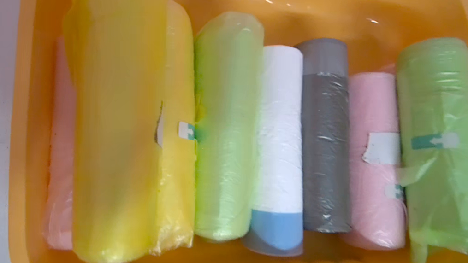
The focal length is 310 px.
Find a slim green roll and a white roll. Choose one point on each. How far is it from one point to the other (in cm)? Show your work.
Slim green roll: at (439, 112), depth: about 22.3 cm
White roll: at (273, 237), depth: about 22.0 cm
Offset in the image plane: about 14.7 cm
Depth offset = 22.3 - 22.0 = 0.3 cm
Total distance = sqrt(offset in the image plane^2 + depth offset^2) = sqrt(14.7^2 + 0.3^2) = 14.7 cm
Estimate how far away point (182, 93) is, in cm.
20.1
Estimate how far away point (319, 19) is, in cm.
30.1
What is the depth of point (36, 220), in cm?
16.8
